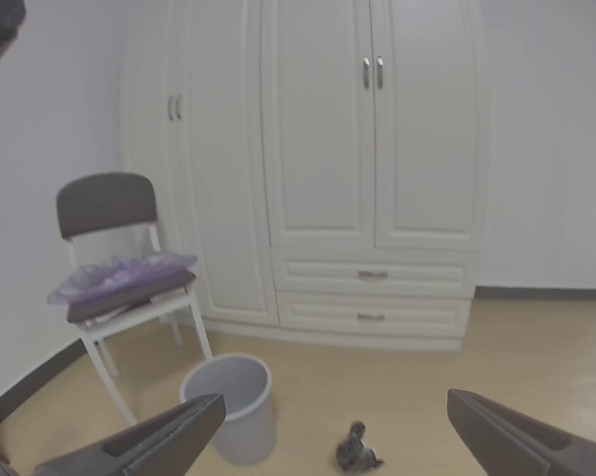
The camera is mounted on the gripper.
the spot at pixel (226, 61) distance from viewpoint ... 33.5 in
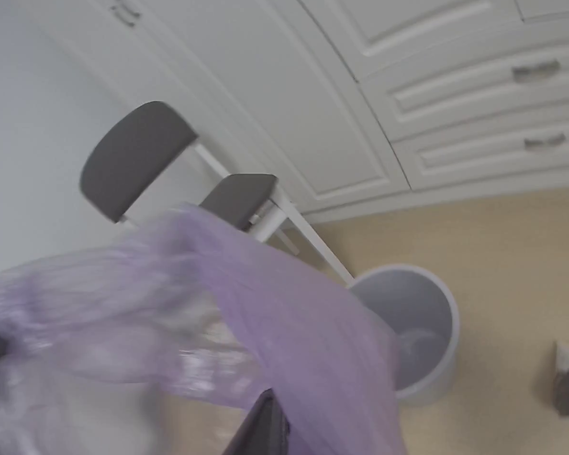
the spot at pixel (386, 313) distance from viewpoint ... 19.0 in
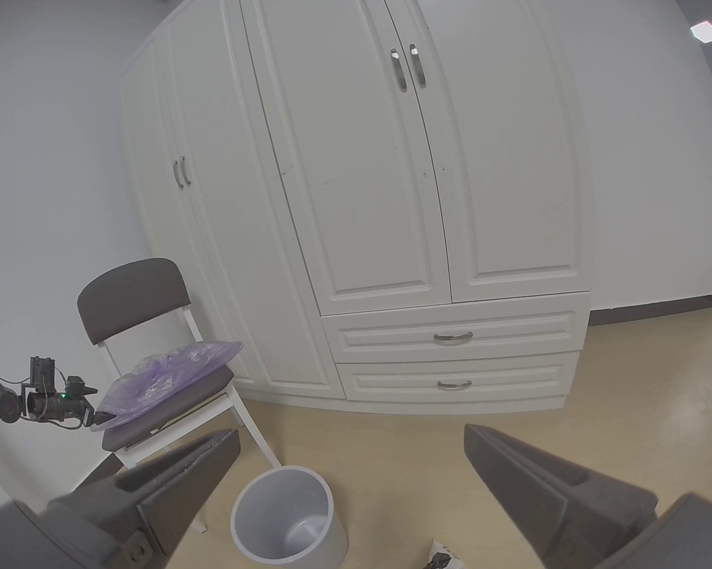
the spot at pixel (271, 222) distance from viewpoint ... 27.9 in
